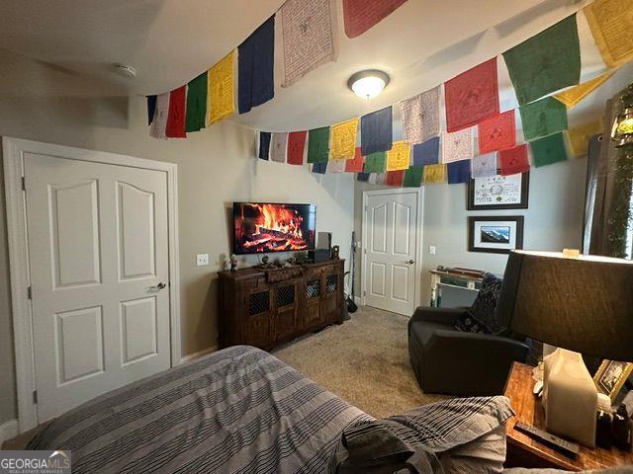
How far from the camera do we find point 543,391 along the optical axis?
3.62ft

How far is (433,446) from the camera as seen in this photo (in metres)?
0.72

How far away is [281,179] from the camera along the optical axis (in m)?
3.40

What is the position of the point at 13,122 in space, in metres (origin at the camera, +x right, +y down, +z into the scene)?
(-1.96, -0.74, 1.69)

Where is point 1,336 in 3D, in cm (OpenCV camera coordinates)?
(-206, 65, 171)

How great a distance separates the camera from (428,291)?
3.84m

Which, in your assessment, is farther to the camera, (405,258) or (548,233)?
(405,258)

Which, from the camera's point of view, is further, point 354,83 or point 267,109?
point 267,109

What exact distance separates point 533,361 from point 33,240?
3.88 meters

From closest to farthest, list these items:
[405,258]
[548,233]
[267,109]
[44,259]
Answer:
1. [44,259]
2. [267,109]
3. [548,233]
4. [405,258]

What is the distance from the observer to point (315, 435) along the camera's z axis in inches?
42.3

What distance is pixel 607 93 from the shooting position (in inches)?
80.2

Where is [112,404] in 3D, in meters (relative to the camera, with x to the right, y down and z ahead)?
(-0.95, 0.78, 1.21)

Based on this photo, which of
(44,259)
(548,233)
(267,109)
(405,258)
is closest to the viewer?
(44,259)

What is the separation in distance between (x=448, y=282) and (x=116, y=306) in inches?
140

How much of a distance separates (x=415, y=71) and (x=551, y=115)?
1.01 m

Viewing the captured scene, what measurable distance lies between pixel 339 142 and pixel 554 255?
1862 mm

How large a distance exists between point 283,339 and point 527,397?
227 cm

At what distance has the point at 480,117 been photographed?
1.51 meters

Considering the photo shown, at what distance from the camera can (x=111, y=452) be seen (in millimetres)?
966

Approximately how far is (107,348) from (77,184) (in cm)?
132

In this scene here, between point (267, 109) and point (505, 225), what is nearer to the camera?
point (267, 109)

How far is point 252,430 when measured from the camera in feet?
3.64
